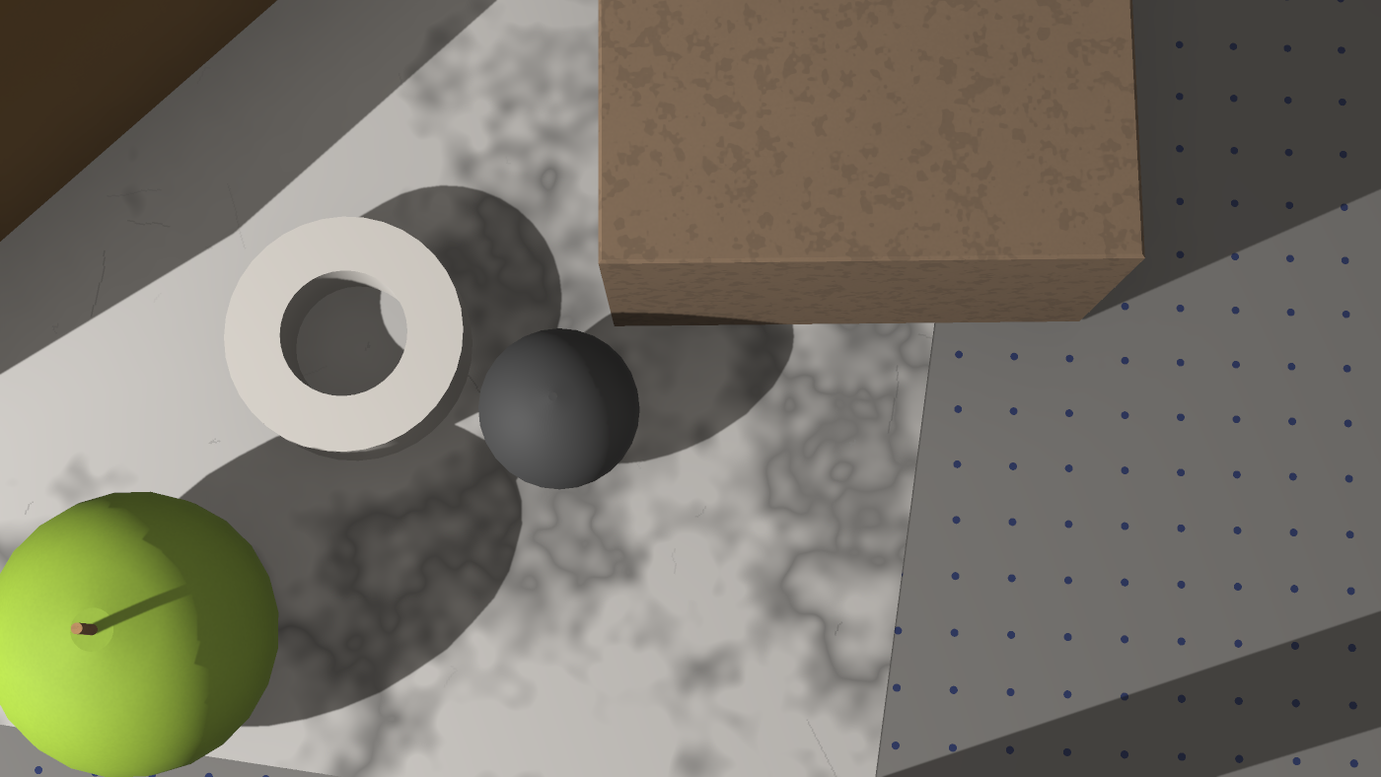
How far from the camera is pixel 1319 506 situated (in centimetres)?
47.3

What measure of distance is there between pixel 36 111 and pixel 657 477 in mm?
177

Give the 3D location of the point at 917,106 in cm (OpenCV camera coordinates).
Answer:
(5.1, -6.3, 41.4)

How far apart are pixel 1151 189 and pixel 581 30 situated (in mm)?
157

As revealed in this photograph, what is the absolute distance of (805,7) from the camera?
417 millimetres

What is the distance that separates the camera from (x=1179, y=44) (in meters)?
0.493

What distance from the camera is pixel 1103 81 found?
1.359 feet

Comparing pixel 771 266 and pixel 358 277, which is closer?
pixel 771 266

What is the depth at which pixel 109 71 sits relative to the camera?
1.507ft

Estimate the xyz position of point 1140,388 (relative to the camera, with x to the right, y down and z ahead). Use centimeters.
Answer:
(11.7, 0.0, 47.9)

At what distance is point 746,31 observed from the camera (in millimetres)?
417

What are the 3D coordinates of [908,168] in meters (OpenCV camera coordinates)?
(0.049, -0.049, 0.411)

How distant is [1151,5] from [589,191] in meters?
0.159

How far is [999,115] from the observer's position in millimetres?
413

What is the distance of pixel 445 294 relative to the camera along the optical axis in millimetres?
464

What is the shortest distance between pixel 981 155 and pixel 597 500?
0.445 ft

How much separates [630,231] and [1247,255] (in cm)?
17.5

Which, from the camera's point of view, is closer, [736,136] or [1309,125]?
[736,136]

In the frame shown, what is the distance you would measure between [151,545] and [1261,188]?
11.58 inches

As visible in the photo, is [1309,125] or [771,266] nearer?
[771,266]

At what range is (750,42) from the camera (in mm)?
416
